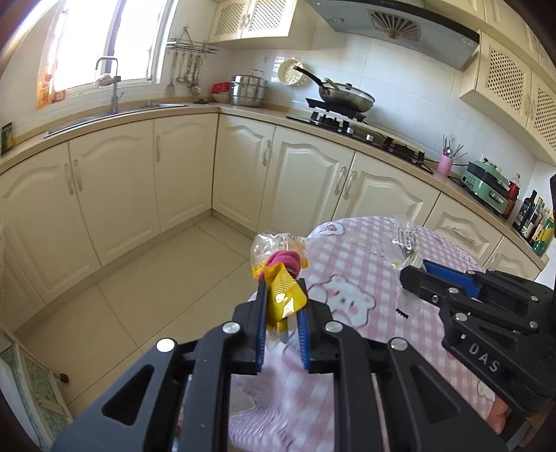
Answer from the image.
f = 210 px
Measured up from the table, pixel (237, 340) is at 10.1 cm.
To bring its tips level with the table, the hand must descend 7.7 cm.
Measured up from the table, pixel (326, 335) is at 10.9 cm.
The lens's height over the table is 18.0 cm.
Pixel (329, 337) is 10.9 cm above the table.
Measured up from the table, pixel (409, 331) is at 0.0 cm.
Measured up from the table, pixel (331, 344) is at 10.7 cm.
